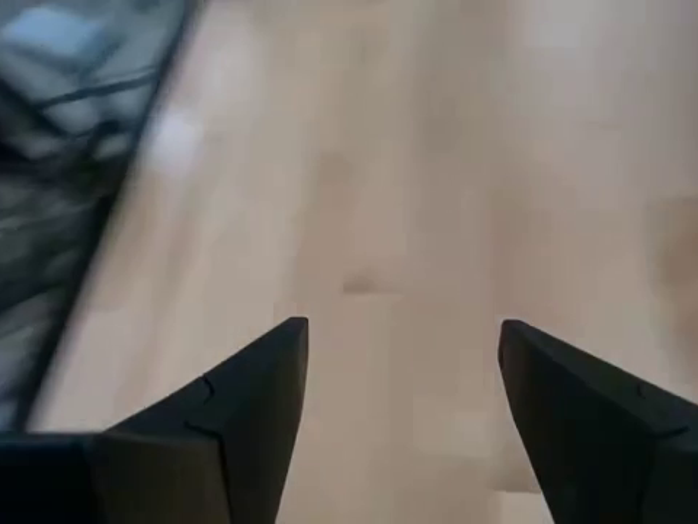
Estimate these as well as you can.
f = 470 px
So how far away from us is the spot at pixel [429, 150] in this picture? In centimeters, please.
36.0cm.
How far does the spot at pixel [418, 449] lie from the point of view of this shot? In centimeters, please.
It's roughly 25.9cm from the lens.
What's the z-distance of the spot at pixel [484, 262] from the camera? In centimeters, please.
Approximately 30.1cm.
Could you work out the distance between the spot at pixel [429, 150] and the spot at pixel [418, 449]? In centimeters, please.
Roughly 21.5cm.
